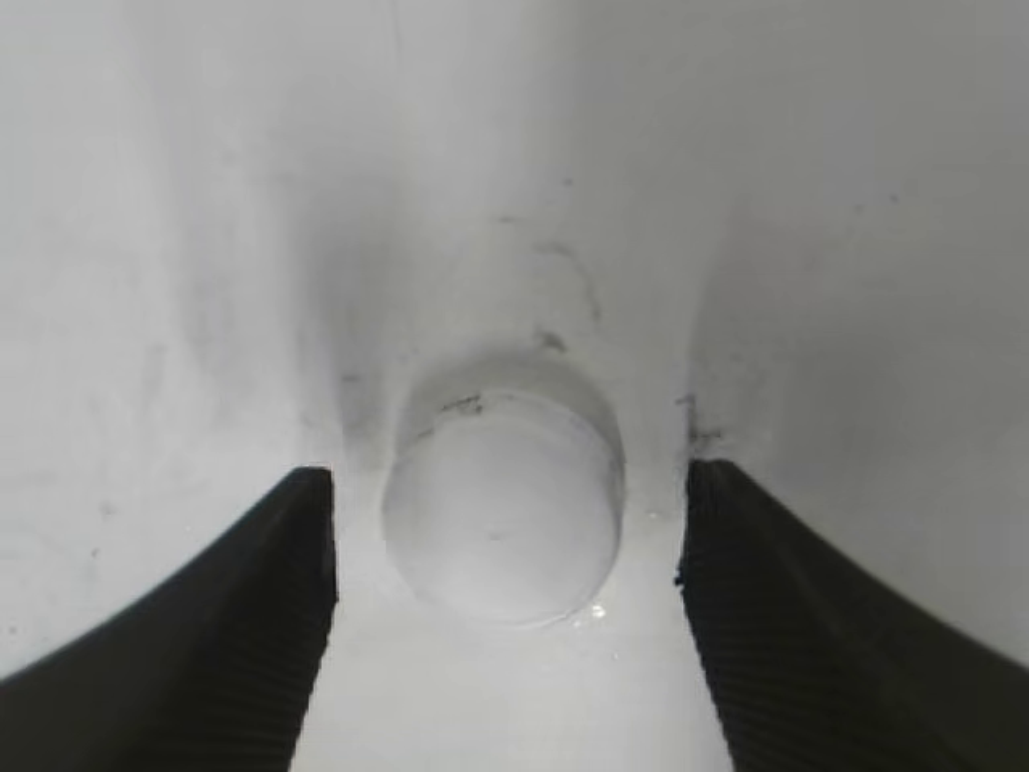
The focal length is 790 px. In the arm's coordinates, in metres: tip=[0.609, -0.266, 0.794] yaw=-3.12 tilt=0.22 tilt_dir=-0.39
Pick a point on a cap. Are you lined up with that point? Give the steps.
Cap: pixel (502, 512)
Going straight down, the gripper lands at: (515, 509)
Gap right in the image ≈ -0.002 m
Gap up in the image ≈ -0.001 m
Image right, in the arm's axes = (cos(yaw), sin(yaw)) = (cos(-3.12), sin(-3.12)) = (-1.000, -0.022)
Image up, in the arm's axes = (-sin(yaw), cos(yaw)) = (0.022, -1.000)
Move = gap right × image right + gap up × image up = -0.002 × (-1.000, -0.022) + (-0.001) × (0.022, -1.000) = (0.002, 0.001) m
New position = tip + move = (0.609, -0.266) + (0.002, 0.001) = (0.611, -0.265) m
Distance to move = √(0.002² + 0.001²) = 0.002 m
Lined up (within 0.02 m)? 0.002 < 0.02, so yes
